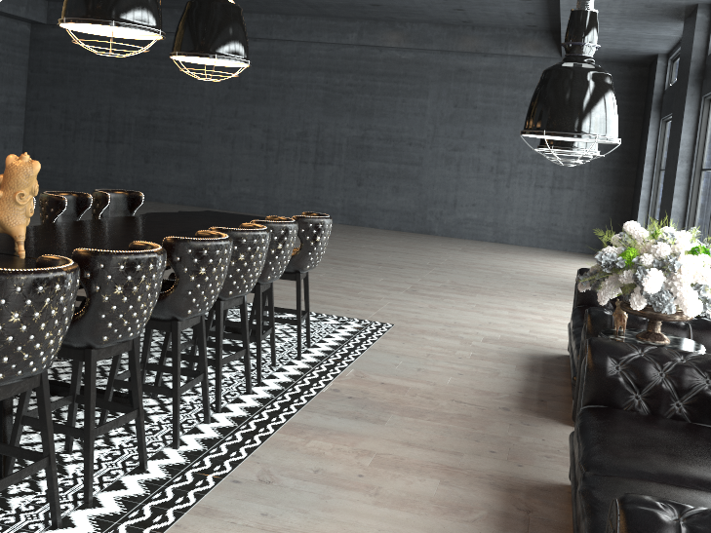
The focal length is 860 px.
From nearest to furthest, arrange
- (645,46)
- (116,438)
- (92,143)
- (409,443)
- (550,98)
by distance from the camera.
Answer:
1. (550,98)
2. (116,438)
3. (409,443)
4. (645,46)
5. (92,143)

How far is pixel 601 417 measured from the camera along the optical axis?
4.13 meters

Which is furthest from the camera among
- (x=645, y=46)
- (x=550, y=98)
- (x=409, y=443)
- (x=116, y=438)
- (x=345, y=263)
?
(x=645, y=46)

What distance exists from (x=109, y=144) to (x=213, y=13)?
46.9ft

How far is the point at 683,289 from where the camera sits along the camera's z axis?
4488mm

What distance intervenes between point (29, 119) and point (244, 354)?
1670 cm

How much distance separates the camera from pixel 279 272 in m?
5.87

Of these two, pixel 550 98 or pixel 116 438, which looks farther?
pixel 116 438

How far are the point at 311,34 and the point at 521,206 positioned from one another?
5685 mm

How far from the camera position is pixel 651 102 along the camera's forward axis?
1557 centimetres

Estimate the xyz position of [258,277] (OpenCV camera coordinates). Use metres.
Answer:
(-0.64, 0.07, 5.75)

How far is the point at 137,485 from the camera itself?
397 centimetres

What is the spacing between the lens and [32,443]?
4.33m

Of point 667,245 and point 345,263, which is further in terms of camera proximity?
point 345,263

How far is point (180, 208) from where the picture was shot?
18.6 m

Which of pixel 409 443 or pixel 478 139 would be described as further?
pixel 478 139

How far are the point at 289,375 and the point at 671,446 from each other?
9.60 ft

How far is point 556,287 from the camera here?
12.0 metres

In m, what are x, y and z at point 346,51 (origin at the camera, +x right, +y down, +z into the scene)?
(-0.19, -4.57, 18.13)

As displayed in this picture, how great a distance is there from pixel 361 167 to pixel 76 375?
14.5m

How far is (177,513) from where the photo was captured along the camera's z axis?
373cm

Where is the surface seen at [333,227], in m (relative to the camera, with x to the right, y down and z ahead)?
(-0.46, -0.80, 17.63)

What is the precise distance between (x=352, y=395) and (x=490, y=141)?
12.6 m
